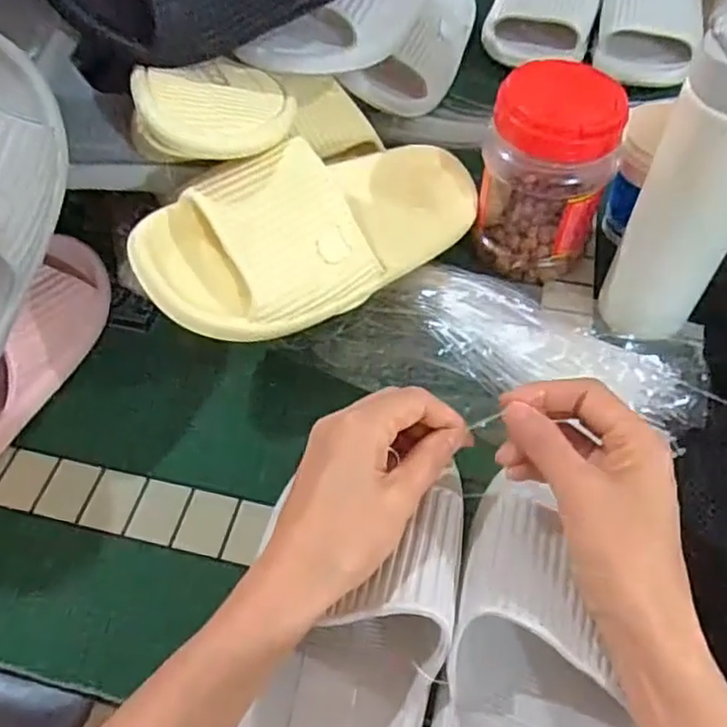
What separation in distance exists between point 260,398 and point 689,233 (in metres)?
0.292

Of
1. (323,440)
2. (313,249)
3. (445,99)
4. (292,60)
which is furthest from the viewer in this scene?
(445,99)

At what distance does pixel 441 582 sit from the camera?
0.321m

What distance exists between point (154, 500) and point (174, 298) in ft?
0.424

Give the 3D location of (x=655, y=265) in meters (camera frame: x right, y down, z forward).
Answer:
(0.187, -0.063, 0.423)

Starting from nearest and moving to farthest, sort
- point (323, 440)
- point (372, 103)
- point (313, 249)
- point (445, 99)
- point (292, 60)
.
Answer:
1. point (323, 440)
2. point (313, 249)
3. point (292, 60)
4. point (372, 103)
5. point (445, 99)

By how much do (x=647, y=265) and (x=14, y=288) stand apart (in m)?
0.395

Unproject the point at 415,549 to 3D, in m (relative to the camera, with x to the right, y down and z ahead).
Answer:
(0.026, 0.093, 0.331)

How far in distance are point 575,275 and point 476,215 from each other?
96 millimetres

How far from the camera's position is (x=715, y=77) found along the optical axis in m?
0.337

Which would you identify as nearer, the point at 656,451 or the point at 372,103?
the point at 656,451

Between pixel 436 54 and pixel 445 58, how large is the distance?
13mm

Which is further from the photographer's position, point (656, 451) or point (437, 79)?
point (437, 79)

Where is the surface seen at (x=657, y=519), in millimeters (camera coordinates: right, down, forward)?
(132, 70, 298)

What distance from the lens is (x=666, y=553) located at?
294mm

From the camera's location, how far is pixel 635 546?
0.291 meters

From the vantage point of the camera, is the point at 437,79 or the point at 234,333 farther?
the point at 437,79

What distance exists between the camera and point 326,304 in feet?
1.422

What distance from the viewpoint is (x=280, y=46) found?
1.655 feet

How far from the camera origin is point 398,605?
306 millimetres

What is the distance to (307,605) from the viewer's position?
0.970 feet

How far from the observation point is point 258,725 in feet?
1.066

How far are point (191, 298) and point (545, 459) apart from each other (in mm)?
228
